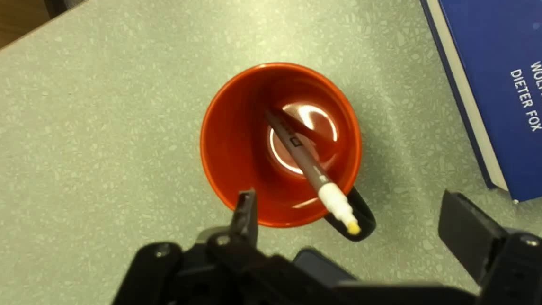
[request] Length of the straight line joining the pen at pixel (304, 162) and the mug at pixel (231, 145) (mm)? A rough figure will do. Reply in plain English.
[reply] Straight line: 51 millimeters.
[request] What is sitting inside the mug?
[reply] A pen or marker
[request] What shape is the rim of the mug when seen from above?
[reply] The rim of the mug is round.
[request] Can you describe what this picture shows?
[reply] A robot gripper's dark fingers reach over a speckled pale surface holding a red-orange mug with a pen-like object in it, with part of a blue book at the right.
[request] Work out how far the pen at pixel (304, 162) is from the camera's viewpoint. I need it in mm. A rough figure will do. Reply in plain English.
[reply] Depth: 194 millimeters.
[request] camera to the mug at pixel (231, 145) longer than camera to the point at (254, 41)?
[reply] No
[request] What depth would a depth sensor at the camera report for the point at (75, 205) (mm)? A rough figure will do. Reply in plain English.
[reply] It's about 334 millimeters away.
